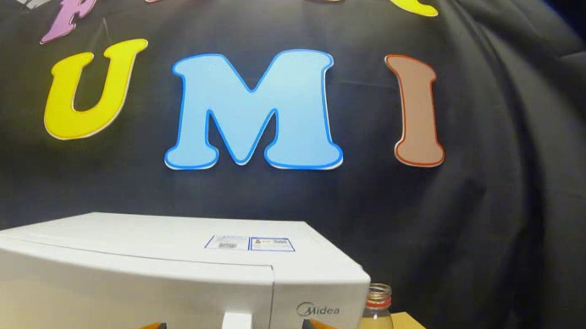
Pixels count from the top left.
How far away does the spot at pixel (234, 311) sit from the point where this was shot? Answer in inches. 6.1 in
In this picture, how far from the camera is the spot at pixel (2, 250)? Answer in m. 0.129 m
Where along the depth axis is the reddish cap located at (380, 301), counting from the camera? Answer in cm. 20.5 cm
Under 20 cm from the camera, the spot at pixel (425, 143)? No
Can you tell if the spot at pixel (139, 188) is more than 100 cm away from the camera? No
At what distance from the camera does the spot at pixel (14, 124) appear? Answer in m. 0.495 m
